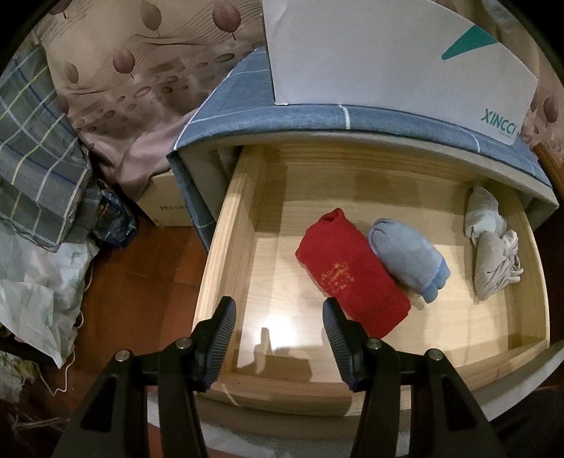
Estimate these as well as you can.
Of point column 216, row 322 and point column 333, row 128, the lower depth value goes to point column 216, row 322.
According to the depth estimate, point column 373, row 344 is 2.9in from the camera.
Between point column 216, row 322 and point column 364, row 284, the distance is 5.0in.
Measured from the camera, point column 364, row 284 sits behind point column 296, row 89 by 1.5in.
